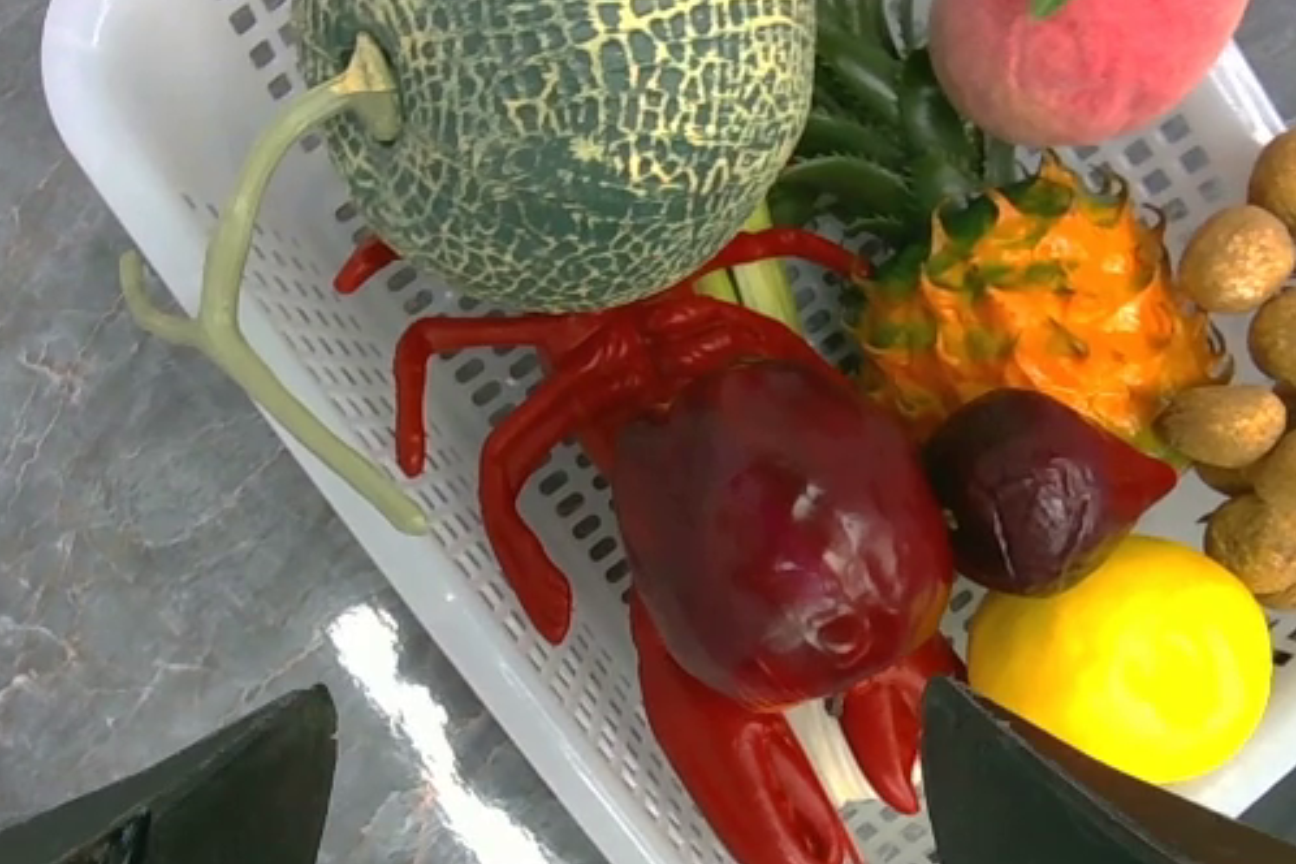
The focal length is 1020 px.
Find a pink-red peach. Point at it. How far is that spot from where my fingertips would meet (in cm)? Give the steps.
Where the fingertips would meet: at (623, 704), depth ≈ 14.9 cm
Pink-red peach: at (1078, 76), depth ≈ 23.3 cm
Forward = object depth − fingertip depth = 23.3 − 14.9 = 8.4 cm
Right of the fingertips ≈ 10.4 cm
Down from the fingertips ≈ -13.4 cm
Distance = √(forward² + right² + down²) = √(8.4² + 10.4² + (-13.4)²) = 18.9 cm
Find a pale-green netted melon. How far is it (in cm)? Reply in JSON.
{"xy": [605, 102], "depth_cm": 19.3}
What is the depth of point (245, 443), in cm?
34.3
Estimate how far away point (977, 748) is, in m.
0.123
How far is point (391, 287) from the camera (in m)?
0.344
